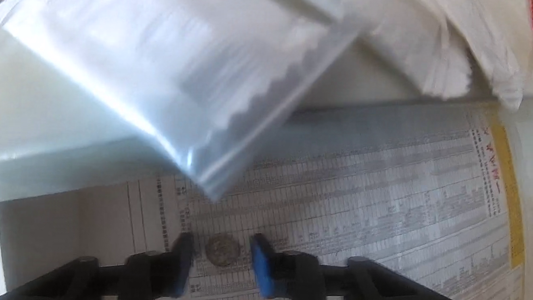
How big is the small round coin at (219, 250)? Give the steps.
Real size ~ 2.1 cm
Endpoints: (205, 250), (239, 250)
Size in the image = 239 - 205 = 34 px
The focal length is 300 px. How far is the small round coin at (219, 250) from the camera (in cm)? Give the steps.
Depth = focal length * real size / size in the image = 300 * 2.1 / 34 = 18.5 cm
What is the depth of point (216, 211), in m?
0.19
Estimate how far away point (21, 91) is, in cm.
6.1
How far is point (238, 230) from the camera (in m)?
0.19
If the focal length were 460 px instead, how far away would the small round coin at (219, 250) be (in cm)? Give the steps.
Depth = focal length * real size / size in the image = 460 * 2.1 / 34 = 28.4 cm
